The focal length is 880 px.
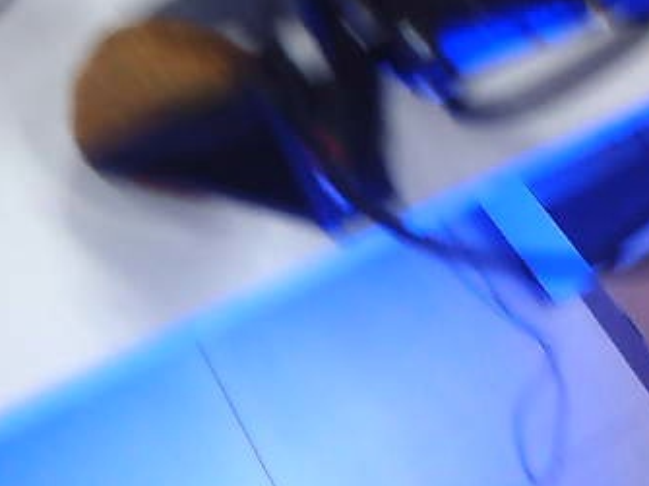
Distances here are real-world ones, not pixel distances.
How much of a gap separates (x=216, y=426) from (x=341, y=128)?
0.842 metres

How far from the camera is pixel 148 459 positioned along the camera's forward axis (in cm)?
99.5

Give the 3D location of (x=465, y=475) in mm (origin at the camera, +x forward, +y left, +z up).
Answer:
(1089, -168, -278)

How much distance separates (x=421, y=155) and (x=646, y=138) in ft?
2.236

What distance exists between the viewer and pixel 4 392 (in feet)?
0.881

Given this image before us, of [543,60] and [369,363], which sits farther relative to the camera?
[369,363]

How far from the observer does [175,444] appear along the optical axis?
3.313 ft

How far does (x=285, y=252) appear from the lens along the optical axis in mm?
313

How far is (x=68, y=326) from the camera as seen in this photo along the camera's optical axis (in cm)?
28.2

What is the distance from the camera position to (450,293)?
1.190 metres

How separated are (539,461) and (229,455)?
386mm

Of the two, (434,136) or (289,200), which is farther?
(434,136)

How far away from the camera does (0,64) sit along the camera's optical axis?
317 millimetres

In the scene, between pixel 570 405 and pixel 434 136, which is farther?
pixel 570 405

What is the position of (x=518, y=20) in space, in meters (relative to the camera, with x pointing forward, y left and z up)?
(0.250, -0.054, 0.063)

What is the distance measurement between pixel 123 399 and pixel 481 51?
84.2 cm

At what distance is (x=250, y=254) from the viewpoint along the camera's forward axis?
30.9 centimetres

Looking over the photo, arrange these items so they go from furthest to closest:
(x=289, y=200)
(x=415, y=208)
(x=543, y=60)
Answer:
1. (x=543, y=60)
2. (x=415, y=208)
3. (x=289, y=200)

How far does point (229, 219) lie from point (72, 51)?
0.299 ft

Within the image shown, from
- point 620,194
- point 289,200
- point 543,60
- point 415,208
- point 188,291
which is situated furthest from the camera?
point 620,194

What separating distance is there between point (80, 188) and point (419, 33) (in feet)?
0.433

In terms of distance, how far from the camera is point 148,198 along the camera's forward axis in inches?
12.15

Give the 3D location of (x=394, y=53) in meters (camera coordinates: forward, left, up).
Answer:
(0.257, -0.020, 0.056)
